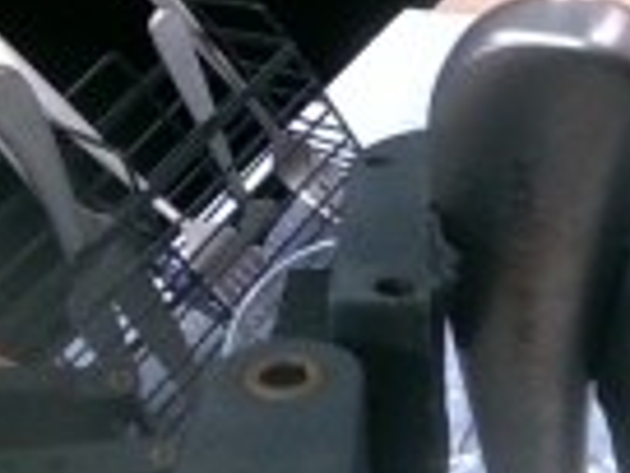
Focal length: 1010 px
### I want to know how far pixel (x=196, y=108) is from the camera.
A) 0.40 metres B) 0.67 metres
A

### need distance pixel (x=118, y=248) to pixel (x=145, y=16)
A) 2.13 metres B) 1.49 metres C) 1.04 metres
C

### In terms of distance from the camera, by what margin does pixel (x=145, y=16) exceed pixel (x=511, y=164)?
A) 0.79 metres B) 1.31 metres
B

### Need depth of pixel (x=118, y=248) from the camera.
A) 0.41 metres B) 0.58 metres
A

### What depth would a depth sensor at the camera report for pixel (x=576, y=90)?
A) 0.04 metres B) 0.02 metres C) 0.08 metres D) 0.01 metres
C

